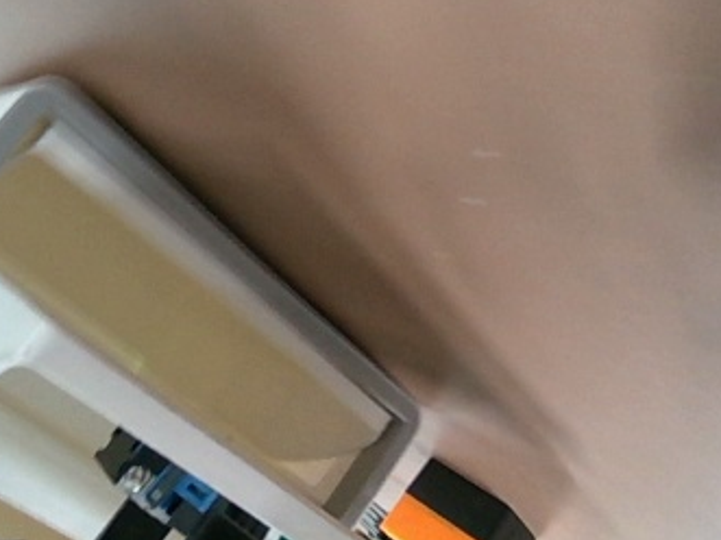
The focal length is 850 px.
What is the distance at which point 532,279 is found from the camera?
0.730ft

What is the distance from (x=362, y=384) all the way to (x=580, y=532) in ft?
0.49

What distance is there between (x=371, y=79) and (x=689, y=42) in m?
0.08

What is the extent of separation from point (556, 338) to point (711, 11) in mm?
147

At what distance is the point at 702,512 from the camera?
0.29 m

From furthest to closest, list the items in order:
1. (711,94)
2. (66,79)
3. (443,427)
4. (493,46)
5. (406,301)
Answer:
(443,427)
(66,79)
(406,301)
(493,46)
(711,94)

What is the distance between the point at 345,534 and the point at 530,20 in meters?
0.23

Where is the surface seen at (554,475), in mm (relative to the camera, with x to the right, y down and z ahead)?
(91, 98, 404)

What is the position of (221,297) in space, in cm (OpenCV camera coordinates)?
(-7.0, 1.4, 42.1)

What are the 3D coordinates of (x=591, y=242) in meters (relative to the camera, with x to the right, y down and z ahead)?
(0.050, -0.006, 0.184)

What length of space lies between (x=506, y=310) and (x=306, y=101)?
0.09 metres

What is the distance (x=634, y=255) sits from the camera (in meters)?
0.18

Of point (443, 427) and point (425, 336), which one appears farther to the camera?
point (443, 427)

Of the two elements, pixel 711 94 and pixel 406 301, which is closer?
pixel 711 94

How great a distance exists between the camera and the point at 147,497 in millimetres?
366

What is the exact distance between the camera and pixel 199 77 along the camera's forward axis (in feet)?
0.85

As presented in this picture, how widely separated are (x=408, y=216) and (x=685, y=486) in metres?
0.14

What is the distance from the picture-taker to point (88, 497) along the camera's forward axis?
38.7 cm

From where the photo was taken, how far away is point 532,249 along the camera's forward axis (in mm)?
207

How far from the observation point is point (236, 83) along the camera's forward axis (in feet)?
0.80

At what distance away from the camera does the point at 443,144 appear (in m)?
0.19

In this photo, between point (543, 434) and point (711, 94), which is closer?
point (711, 94)

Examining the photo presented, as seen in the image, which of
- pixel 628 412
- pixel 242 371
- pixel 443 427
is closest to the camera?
pixel 628 412
